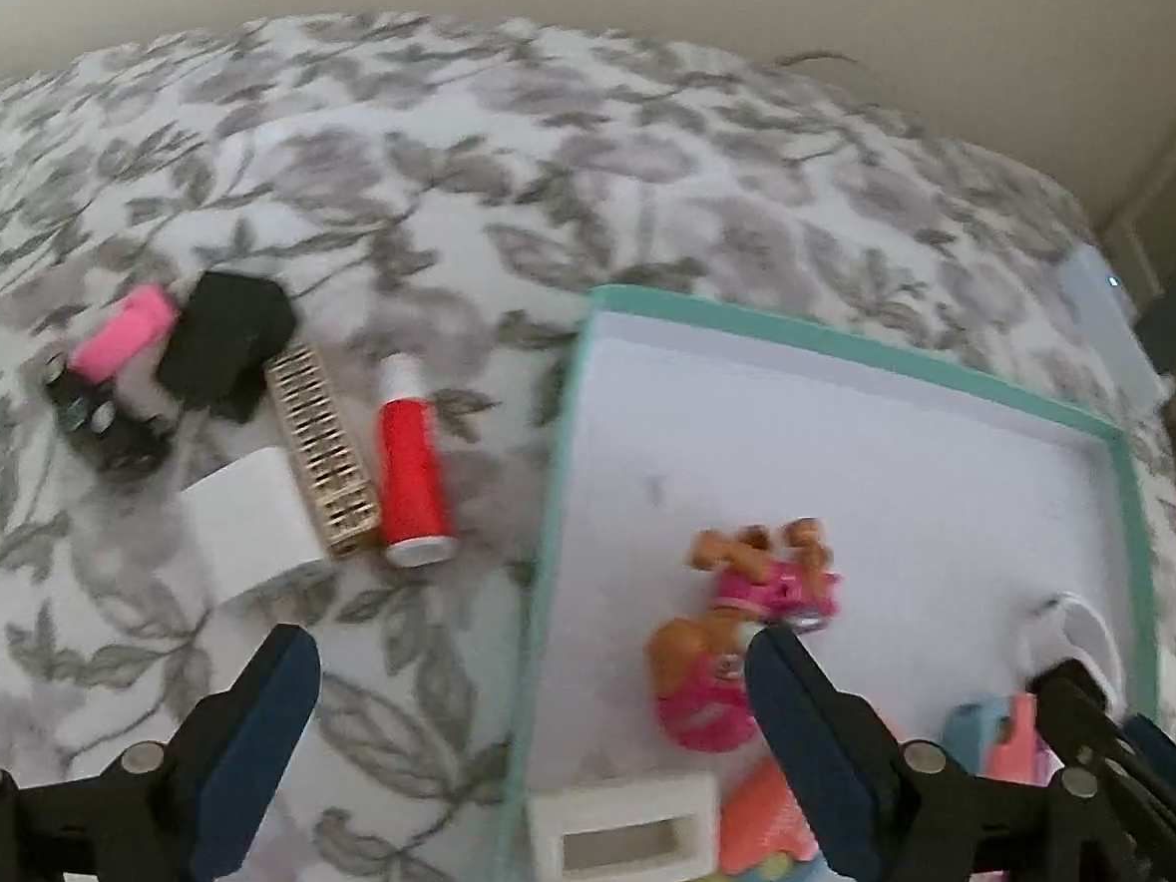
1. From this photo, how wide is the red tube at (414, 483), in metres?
0.019 m
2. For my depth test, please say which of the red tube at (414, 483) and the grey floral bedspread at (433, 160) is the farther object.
the grey floral bedspread
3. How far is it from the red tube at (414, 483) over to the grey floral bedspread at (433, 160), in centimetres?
18.1 cm
